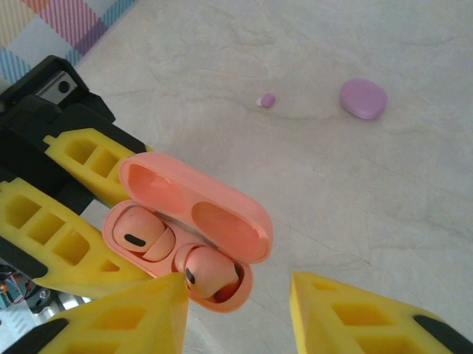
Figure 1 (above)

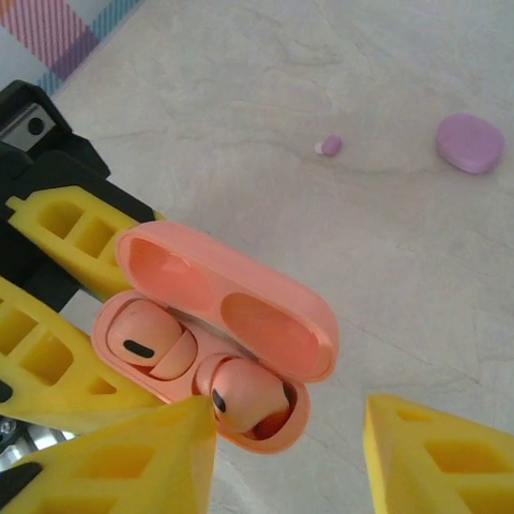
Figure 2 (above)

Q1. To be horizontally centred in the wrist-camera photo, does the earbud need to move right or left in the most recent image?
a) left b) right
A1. b) right

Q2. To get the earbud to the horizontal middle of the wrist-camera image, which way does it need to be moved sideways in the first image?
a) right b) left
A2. a) right

